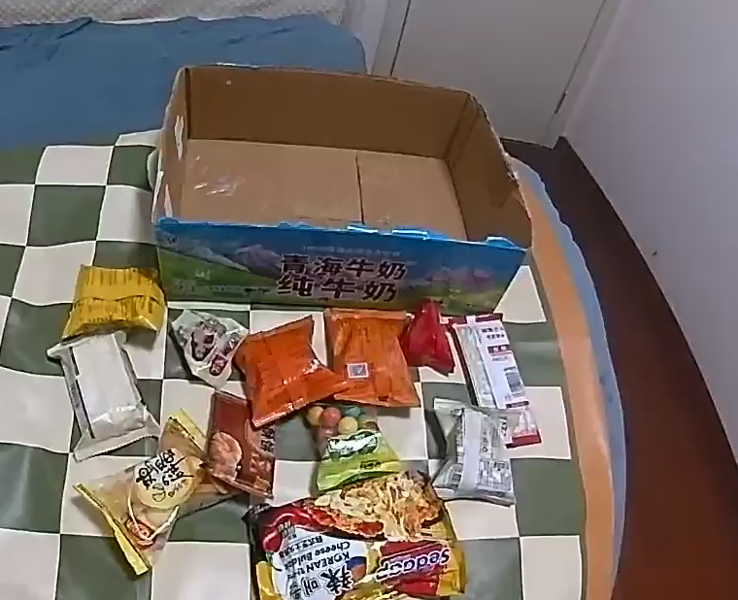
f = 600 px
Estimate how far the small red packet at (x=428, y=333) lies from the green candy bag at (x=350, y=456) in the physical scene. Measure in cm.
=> 12.1 cm
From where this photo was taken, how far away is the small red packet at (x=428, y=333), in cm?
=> 48.4 cm
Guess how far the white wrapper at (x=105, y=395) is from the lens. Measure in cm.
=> 40.4 cm
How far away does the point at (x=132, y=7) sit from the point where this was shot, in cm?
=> 138.1 cm
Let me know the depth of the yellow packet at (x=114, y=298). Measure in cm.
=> 44.1 cm
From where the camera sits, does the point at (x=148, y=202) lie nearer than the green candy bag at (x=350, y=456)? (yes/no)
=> no
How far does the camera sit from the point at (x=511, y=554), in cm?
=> 42.1 cm
